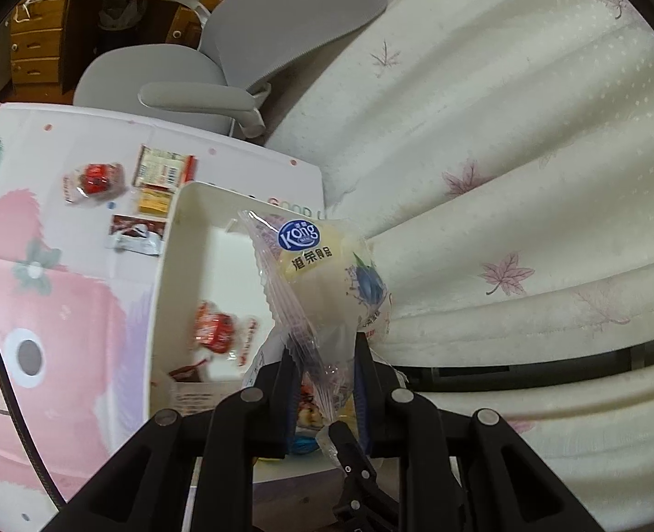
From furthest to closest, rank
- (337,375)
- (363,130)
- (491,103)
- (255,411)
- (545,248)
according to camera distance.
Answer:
(363,130) > (491,103) > (545,248) > (337,375) > (255,411)

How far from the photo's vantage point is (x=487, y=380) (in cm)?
36.4

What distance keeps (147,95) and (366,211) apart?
0.410m

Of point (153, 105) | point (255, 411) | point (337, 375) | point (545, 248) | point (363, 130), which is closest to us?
point (255, 411)

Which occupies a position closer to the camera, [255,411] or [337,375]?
[255,411]

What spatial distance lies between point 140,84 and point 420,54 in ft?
2.302

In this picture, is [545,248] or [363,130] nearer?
[545,248]

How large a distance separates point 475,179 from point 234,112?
438 millimetres

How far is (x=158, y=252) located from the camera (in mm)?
317

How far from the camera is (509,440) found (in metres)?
0.051

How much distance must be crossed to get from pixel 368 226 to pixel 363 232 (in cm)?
1.3

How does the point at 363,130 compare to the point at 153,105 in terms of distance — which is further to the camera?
the point at 363,130

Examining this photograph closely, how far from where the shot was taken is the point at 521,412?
0.211 meters

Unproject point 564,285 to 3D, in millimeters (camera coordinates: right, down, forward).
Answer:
(265, 21, 235)

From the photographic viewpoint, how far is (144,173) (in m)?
0.319

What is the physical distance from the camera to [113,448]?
0.689 feet

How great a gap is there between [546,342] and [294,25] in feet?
2.312

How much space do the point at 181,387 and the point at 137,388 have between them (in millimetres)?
77

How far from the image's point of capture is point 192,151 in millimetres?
385

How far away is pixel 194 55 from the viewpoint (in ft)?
2.144

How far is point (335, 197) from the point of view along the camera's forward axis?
0.523 metres

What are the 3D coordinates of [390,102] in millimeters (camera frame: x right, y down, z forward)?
(103, -264, 399)

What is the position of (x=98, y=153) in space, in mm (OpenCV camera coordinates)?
(-328, -164, 286)
